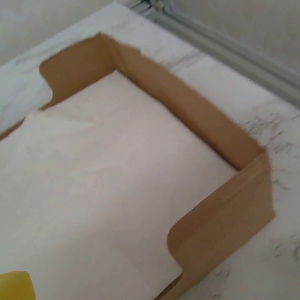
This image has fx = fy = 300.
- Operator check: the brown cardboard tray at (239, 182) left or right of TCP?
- Going by the photo, right.
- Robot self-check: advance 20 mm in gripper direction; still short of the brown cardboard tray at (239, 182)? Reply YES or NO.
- YES.
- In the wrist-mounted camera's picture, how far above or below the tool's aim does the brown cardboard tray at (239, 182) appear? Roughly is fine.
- Just 12 mm up.
